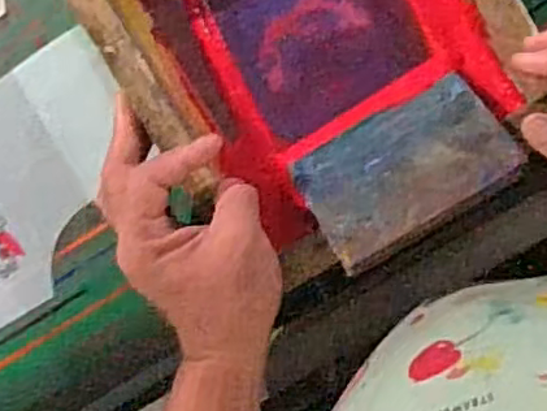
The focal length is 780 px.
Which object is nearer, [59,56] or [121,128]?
[121,128]

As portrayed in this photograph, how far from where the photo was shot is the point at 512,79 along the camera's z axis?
490 mm

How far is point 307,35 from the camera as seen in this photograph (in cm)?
51.6

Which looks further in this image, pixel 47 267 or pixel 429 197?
pixel 47 267

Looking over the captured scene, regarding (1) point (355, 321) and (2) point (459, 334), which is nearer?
(2) point (459, 334)

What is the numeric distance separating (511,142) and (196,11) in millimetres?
215

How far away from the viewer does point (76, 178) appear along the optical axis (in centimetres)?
56.6

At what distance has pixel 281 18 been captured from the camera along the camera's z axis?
0.511 metres

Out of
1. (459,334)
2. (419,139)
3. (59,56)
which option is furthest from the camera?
(59,56)

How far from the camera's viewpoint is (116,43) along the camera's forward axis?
473 mm

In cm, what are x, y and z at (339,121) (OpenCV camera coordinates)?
(4.5, -5.7, 52.5)

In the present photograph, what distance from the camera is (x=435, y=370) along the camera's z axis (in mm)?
409

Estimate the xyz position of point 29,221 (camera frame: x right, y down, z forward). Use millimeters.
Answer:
(-177, 12, 569)

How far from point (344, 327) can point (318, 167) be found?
4.28 inches

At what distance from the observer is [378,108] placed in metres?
0.511

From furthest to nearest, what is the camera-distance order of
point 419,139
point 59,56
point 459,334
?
point 59,56, point 419,139, point 459,334

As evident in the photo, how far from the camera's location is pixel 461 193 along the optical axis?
1.461ft

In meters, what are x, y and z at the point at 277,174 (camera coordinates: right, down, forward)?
(0.003, -0.021, 0.527)

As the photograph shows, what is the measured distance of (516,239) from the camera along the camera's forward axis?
50.5 cm

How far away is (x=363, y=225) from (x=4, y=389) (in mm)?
380

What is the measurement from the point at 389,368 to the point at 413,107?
6.48 inches

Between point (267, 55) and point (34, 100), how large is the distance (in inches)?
6.89

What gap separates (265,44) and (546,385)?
27.8 cm
